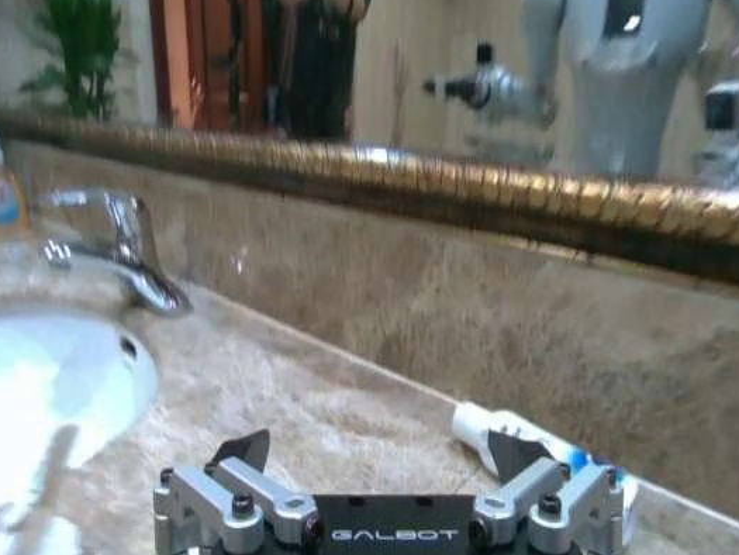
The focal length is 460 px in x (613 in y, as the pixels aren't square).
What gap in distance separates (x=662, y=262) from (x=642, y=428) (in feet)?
0.331

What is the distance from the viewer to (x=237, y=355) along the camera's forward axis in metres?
0.530

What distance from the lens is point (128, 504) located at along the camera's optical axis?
13.09 inches

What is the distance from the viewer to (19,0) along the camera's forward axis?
4.088 ft

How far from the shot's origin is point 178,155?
25.89 inches

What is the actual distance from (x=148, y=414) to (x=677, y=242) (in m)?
0.457

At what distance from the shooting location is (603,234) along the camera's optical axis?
14.20 inches

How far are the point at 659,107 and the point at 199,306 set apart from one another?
1.008 m

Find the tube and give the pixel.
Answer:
[521,434]

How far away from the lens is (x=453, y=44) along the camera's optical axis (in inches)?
106.10

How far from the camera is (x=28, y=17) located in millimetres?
1264

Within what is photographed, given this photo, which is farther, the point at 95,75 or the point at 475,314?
the point at 95,75

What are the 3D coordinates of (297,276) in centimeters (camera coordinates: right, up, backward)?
(-8.9, 0.0, -56.5)

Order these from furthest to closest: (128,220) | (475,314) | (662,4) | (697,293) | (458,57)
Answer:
(458,57) → (662,4) → (128,220) → (475,314) → (697,293)

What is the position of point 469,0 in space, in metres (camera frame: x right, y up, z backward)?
(0.563, 1.175, -2.638)

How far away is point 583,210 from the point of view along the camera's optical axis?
0.358 m

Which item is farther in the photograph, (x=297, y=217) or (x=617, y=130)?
(x=617, y=130)

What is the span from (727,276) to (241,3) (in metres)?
1.489
